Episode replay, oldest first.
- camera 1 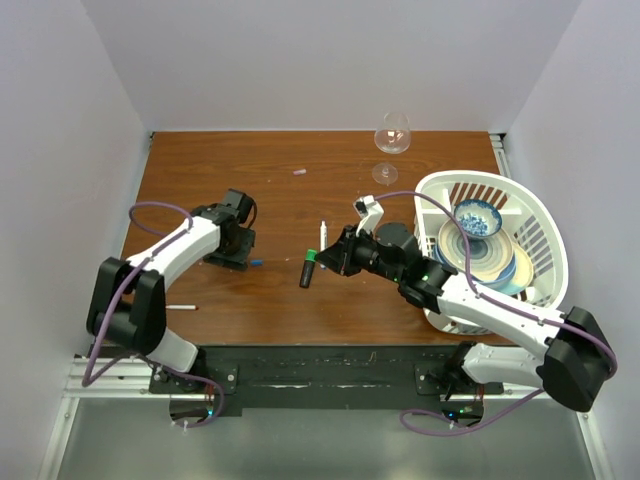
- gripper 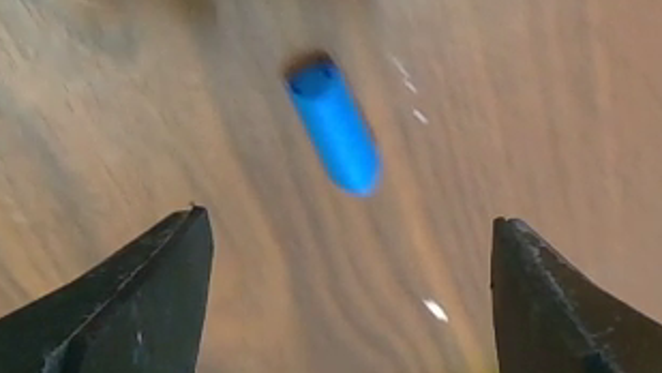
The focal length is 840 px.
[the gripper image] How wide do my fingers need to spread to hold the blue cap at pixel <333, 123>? about 1.4 cm
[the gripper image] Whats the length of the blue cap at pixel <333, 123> about 3.7 cm
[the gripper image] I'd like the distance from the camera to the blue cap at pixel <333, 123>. about 18.5 cm
